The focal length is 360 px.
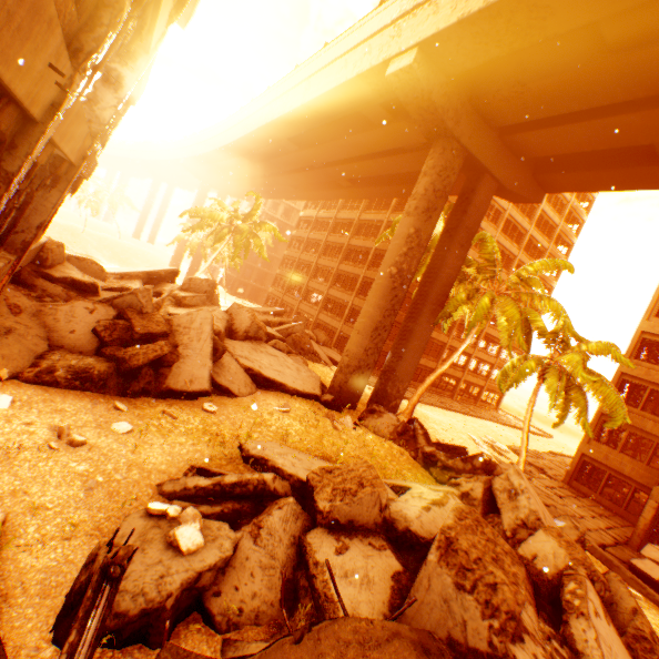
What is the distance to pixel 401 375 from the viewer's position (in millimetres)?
18727

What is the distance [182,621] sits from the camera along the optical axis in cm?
457

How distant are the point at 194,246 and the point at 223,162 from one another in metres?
12.6

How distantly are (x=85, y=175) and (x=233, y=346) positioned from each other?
8020 mm

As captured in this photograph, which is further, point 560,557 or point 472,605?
point 560,557

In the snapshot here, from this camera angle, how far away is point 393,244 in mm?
16851

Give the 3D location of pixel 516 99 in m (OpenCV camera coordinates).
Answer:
(7.51, -9.29, 14.25)

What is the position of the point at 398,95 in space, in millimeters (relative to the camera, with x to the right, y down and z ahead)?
(3029, -10285, 15461)

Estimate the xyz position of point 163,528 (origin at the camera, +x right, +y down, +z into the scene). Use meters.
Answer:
(-2.40, 2.87, 5.15)

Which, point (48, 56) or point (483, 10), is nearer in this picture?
point (48, 56)

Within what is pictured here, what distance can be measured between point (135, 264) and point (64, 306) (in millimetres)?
53556

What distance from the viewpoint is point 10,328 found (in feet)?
28.8

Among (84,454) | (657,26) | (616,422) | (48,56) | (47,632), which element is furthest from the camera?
(616,422)

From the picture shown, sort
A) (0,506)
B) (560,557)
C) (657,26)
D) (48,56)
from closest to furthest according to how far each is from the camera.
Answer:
(48,56)
(0,506)
(560,557)
(657,26)

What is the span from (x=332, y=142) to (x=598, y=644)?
26869 millimetres

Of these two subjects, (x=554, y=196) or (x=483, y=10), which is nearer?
(x=483, y=10)

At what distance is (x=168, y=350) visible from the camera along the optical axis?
10613 millimetres

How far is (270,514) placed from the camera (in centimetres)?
596

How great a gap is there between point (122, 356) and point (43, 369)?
5.65ft

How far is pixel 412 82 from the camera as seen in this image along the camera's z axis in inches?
567

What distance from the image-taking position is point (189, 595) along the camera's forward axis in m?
4.62

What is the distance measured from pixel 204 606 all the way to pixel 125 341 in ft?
26.2

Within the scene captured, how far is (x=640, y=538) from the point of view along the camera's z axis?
58.0 ft
